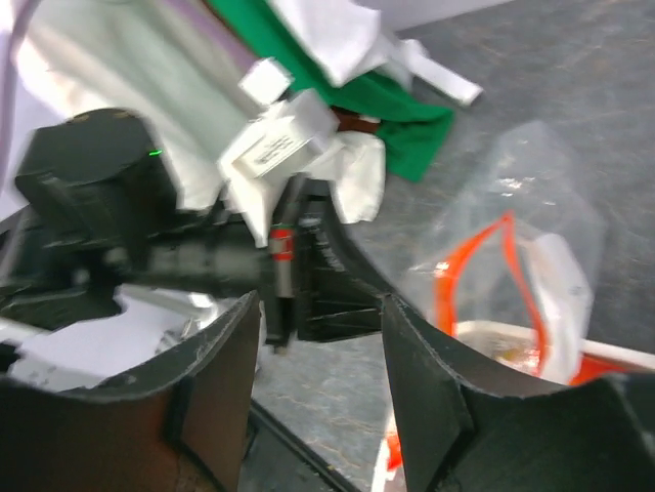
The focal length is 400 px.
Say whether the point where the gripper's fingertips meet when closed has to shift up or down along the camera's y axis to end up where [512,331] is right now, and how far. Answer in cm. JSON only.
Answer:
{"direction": "down", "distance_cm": 5.1}

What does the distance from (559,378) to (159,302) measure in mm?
634

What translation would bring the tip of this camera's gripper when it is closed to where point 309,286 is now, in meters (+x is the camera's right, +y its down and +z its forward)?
(-0.008, 0.003, 0.094)

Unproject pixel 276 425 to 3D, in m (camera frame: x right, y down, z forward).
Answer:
(-0.072, 0.265, 0.591)

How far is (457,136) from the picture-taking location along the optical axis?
1.842 ft

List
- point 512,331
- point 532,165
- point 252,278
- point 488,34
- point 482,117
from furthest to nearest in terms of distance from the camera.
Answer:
point 488,34, point 482,117, point 532,165, point 512,331, point 252,278

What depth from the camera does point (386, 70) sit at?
1.855 ft

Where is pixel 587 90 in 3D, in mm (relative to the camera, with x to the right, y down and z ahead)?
(305, -181, 460)

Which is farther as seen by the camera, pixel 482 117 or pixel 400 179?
pixel 400 179

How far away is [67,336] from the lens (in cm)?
78.9

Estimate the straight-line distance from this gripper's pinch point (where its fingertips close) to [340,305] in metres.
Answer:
0.11

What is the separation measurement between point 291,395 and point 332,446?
4.18 inches

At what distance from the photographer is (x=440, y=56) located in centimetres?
64.1

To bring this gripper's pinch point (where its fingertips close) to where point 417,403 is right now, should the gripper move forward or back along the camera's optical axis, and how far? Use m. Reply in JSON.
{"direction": "back", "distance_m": 0.059}

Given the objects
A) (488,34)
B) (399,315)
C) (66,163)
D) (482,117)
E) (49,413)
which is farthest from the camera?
(488,34)

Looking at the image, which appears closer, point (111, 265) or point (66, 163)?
point (66, 163)

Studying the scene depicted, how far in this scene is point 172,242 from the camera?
0.24 m

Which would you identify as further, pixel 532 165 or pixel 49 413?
pixel 532 165

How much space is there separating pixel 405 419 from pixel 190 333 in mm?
813

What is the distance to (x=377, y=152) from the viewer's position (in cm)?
61.3

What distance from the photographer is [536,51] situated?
1.722ft

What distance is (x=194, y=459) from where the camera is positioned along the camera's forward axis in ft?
0.23

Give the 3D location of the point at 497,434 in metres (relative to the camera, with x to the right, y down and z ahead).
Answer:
(0.022, 0.024, 0.051)

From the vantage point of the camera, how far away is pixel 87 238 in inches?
8.58

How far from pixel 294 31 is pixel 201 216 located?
21.2cm

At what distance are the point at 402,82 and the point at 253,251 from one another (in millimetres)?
485

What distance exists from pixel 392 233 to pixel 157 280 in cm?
38.9
